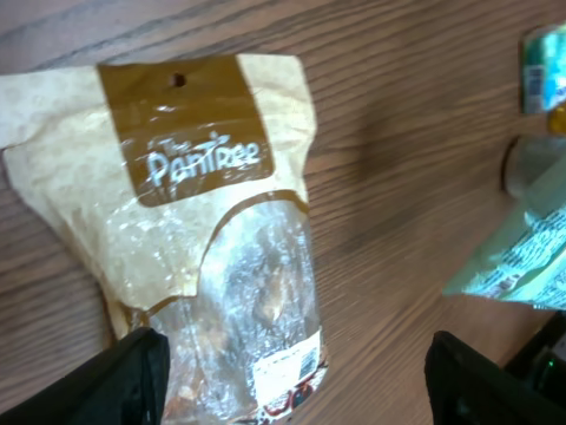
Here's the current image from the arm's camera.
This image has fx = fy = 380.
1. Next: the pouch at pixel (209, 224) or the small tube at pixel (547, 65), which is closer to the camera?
The pouch
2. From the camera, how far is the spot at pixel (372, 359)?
33.1 cm
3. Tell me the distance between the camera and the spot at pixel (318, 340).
24.2 cm
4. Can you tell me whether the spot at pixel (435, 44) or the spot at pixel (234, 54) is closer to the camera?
The spot at pixel (234, 54)
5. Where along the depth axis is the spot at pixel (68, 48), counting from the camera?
16.5 cm
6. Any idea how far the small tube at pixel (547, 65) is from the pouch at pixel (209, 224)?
36.4 cm
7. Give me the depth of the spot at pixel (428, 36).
28.9 cm
